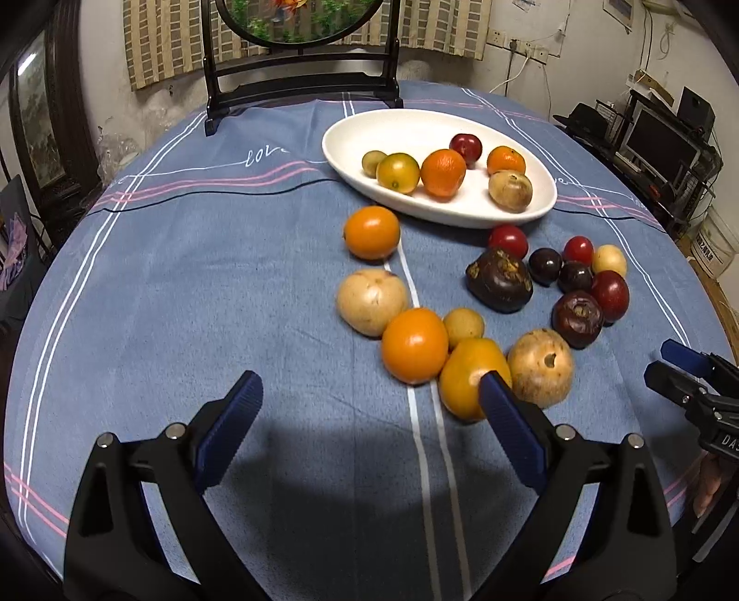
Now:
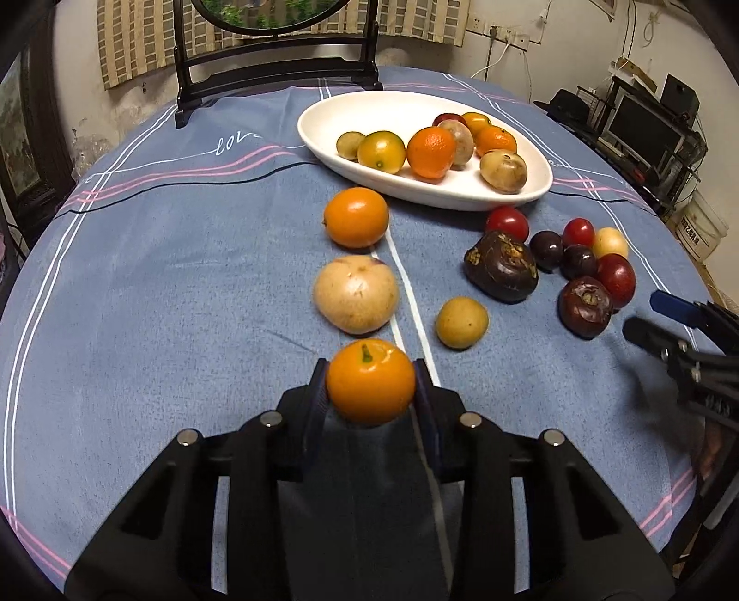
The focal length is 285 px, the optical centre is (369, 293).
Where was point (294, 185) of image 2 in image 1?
[318, 199]
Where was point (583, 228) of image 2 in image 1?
[582, 245]
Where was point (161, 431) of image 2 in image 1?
[192, 407]
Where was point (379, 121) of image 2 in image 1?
[398, 140]
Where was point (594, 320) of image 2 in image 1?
[584, 331]
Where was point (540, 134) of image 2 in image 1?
[552, 151]
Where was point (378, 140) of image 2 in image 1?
[394, 161]
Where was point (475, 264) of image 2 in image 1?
[474, 277]
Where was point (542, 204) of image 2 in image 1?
[546, 221]
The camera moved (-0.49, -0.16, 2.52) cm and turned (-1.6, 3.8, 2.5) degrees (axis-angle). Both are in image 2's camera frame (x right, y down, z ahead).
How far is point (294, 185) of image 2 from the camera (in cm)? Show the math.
Same point in image 1: (318, 199)
Lens distortion: too large to triangulate
Estimated depth ≈ 20.6 cm
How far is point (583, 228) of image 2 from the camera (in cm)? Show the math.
Same point in image 1: (582, 245)
Lens distortion: too large to triangulate
Estimated depth ≈ 18.0 cm
